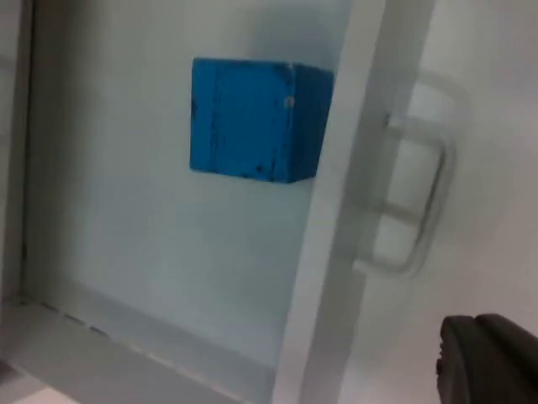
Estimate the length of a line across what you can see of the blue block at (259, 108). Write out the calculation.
Physical span: about 4.9 cm
Edge pixels: (252, 178), (264, 60)
Span in pixels = sqrt((264 - 252)^2 + (178 - 60)^2) = 119 px
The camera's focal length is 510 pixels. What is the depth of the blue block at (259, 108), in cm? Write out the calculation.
Depth = focal length * physical span / span in pixels = 510 * 4.9 / 119 = 21.0 cm
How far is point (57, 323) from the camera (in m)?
0.351
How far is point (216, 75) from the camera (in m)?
0.223
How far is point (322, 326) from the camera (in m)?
0.224
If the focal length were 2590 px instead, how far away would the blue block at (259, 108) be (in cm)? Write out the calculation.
Depth = focal length * physical span / span in pixels = 2590 * 4.9 / 119 = 106.6 cm
